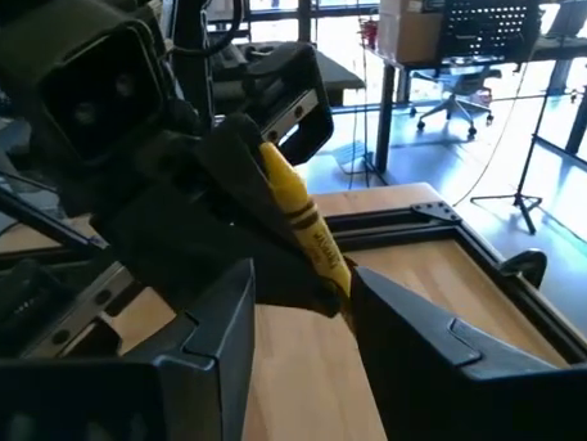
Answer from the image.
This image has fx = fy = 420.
Prompt: Distance, please: fingertips to the yellow crayon at (x=298, y=207). Answer in inches.
Response: 0.8 inches

